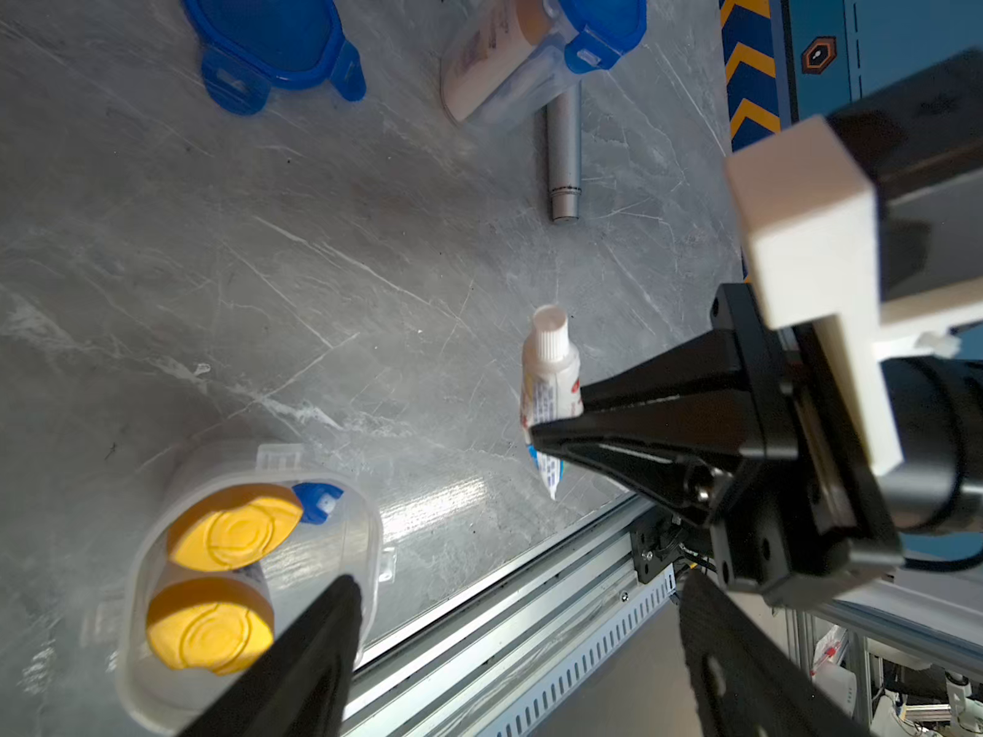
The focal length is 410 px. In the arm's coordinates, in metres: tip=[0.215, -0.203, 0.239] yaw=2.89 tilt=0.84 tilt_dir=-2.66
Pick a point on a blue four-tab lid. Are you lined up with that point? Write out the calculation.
Blue four-tab lid: at (273, 42)
Going straight down, the gripper lands at: (303, 461)
Error right in the image ≈ -0.026 m
Error up in the image ≈ 0.245 m
Image right, in the arm's axes = (cos(yaw), sin(yaw)) = (cos(2.89), sin(2.89)) = (-0.969, 0.249)
Image up, in the arm's axes = (-sin(yaw), cos(yaw)) = (-0.249, -0.969)
Move = error right * image right + error up * image up = -0.026 * (-0.969, 0.249) + 0.245 * (-0.249, -0.969) = (-0.036, -0.244) m
New position = tip + move = (0.215, -0.203) + (-0.036, -0.244) = (0.179, -0.447) m
Length of the move = sqrt((-0.036)^2 + (-0.244)^2) = 0.247 m
Lined up (within 0.02 m)? 0.247 >= 0.02, so no
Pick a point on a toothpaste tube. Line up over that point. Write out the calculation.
Toothpaste tube: at (551, 400)
Going straight down, the gripper lands at: (303, 461)
Error right in the image ≈ 0.048 m
Error up in the image ≈ 0.040 m
Image right, in the arm's axes = (cos(yaw), sin(yaw)) = (cos(2.89), sin(2.89)) = (-0.969, 0.249)
Image up, in the arm's axes = (-sin(yaw), cos(yaw)) = (-0.249, -0.969)
Move = error right * image right + error up * image up = 0.048 * (-0.969, 0.249) + 0.040 * (-0.249, -0.969) = (-0.056, -0.027) m
New position = tip + move = (0.215, -0.203) + (-0.056, -0.027) = (0.159, -0.230) m
Length of the move = sqrt((-0.056)^2 + (-0.027)^2) = 0.062 m
Lined up before moving (within 0.02 m)? 0.062 >= 0.02, so no
